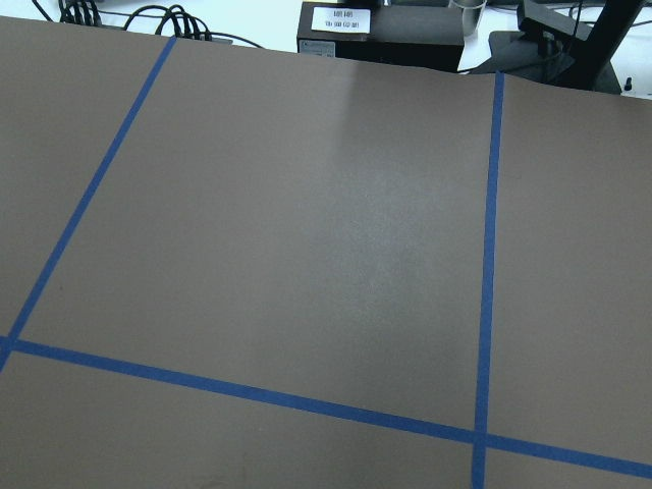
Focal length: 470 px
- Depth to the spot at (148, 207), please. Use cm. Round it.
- It's about 45 cm away.
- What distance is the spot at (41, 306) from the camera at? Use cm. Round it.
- Looks like 42 cm.
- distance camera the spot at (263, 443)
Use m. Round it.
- Looks like 0.37 m.
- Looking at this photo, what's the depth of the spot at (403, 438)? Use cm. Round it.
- Maybe 37 cm.
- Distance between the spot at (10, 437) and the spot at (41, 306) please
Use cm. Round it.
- Somewhere around 11 cm.
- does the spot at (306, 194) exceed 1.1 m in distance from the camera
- Nope.
